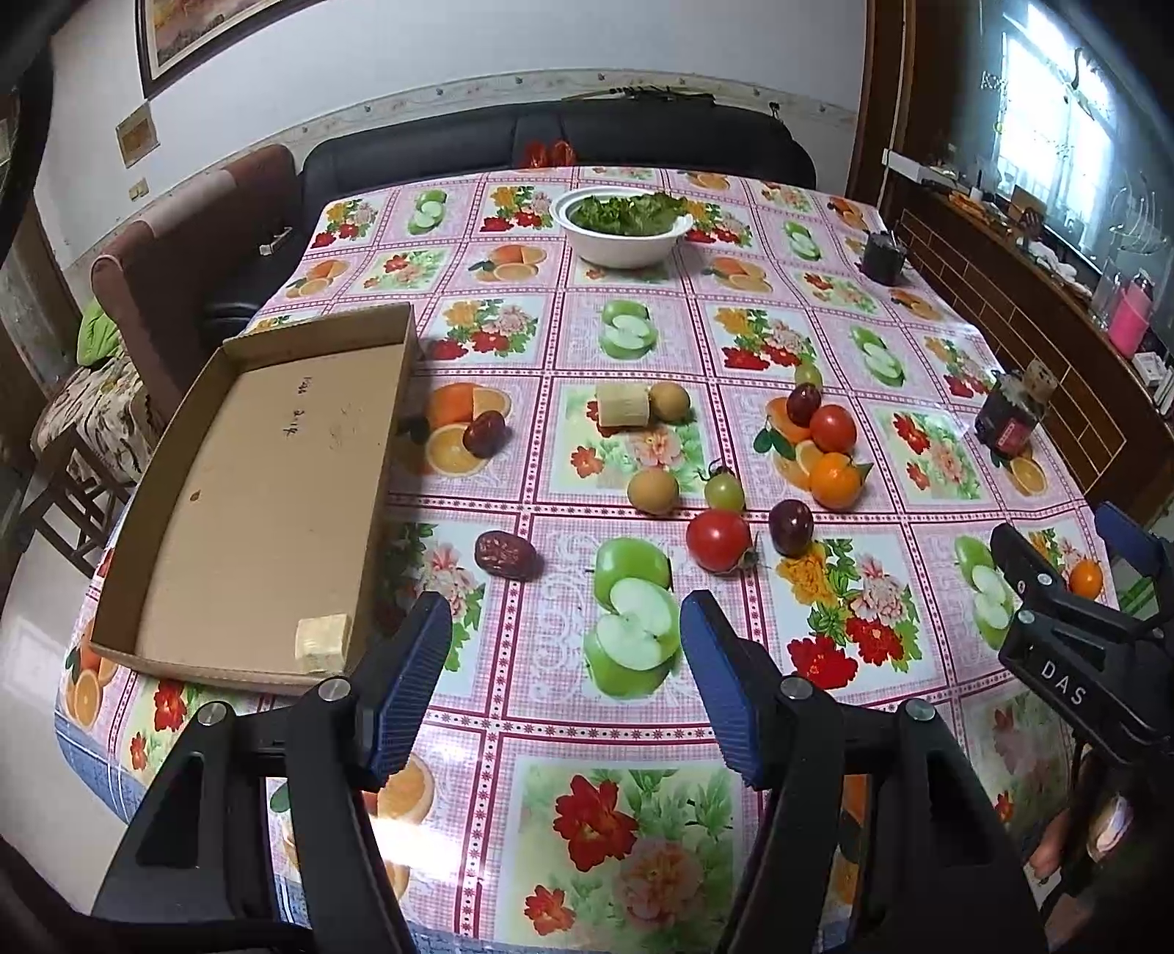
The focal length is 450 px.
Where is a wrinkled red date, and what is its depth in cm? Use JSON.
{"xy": [505, 555], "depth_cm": 21.9}
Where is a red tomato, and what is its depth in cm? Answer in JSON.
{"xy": [717, 540], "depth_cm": 21.1}
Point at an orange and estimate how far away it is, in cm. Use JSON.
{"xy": [835, 481], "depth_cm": 23.1}
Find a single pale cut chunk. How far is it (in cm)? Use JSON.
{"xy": [321, 641], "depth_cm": 17.5}
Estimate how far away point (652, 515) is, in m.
0.250
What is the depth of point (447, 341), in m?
0.362
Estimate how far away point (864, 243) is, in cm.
48.8
